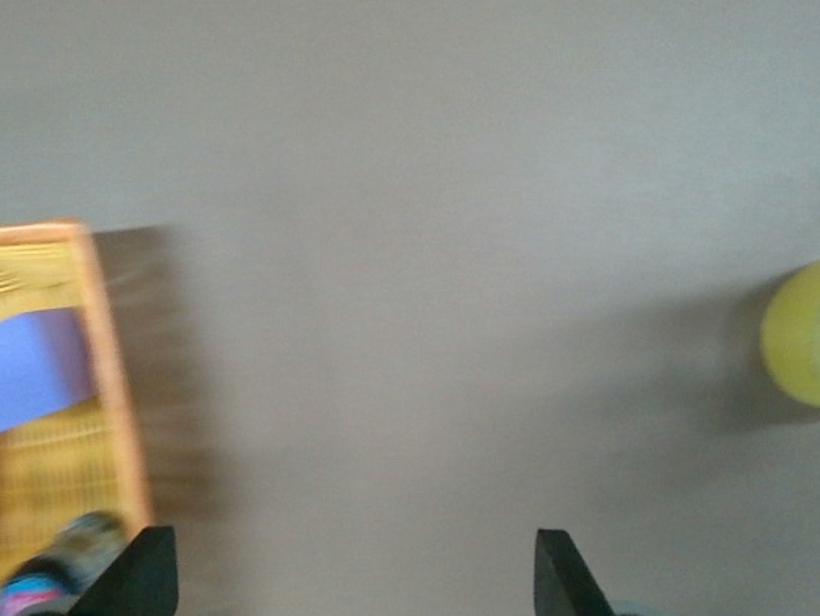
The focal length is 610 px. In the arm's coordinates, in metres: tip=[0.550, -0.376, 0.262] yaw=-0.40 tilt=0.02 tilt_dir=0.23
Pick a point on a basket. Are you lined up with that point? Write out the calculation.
Basket: pixel (71, 462)
Where the gripper would land: (372, 396)
Error right in the picture ≈ -0.208 m
Error up in the picture ≈ -0.040 m
Picture right, in the arm's axes = (cos(yaw), sin(yaw)) = (cos(-0.40), sin(-0.40)) = (0.921, -0.389)
Picture up, in the arm's axes = (-sin(yaw), cos(yaw)) = (0.389, 0.921)
Move = error right * picture right + error up * picture up = -0.208 * (0.921, -0.389) + (-0.040) * (0.389, 0.921) = (-0.207, 0.044) m
Target = tip + move = (0.550, -0.376) + (-0.207, 0.044) = (0.343, -0.332) m
Length of the move = sqrt((-0.207)^2 + 0.044^2) = 0.212 m
Lined up (within 0.02 m)? 0.212 >= 0.02, so no
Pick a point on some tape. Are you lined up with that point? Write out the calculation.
Tape: pixel (803, 319)
Where the gripper would land: (372, 396)
Error right in the picture ≈ 0.282 m
Error up in the picture ≈ 0.049 m
Picture right, in the arm's axes = (cos(yaw), sin(yaw)) = (cos(-0.40), sin(-0.40)) = (0.921, -0.389)
Picture up, in the arm's axes = (-sin(yaw), cos(yaw)) = (0.389, 0.921)
Move = error right * picture right + error up * picture up = 0.282 * (0.921, -0.389) + 0.049 * (0.389, 0.921) = (0.279, -0.065) m
Target = tip + move = (0.550, -0.376) + (0.279, -0.065) = (0.829, -0.441) m
Length of the move = sqrt(0.279^2 + (-0.065)^2) = 0.286 m
Lined up (within 0.02 m)? 0.286 >= 0.02, so no
